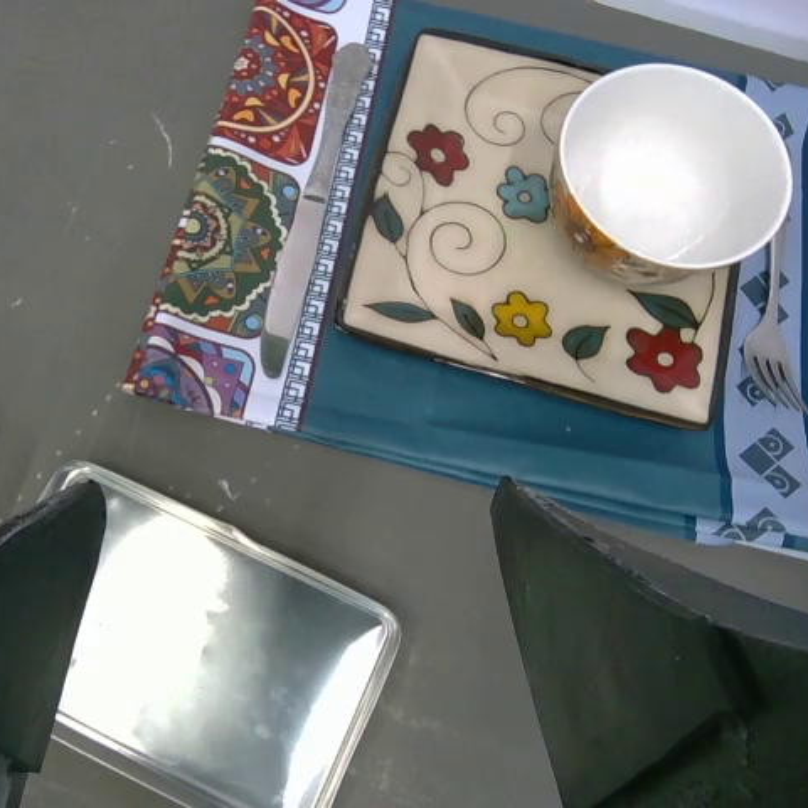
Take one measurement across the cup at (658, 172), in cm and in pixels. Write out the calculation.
Actual span: about 12.4 cm
Opposite edges: (553, 199), (782, 142)
Apparent span = sqrt((782 - 553)^2 + (199 - 142)^2) = 236 px
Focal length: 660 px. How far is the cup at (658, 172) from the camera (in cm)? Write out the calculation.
Distance from the camera = focal length * actual span / apparent span = 660 * 12.4 / 236 = 34.7 cm
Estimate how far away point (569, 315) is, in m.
0.370
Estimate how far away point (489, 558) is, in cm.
34.4
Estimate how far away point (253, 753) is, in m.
0.315
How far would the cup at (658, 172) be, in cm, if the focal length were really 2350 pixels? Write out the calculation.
Distance from the camera = focal length * actual span / apparent span = 2350 * 12.4 / 236 = 123.5 cm
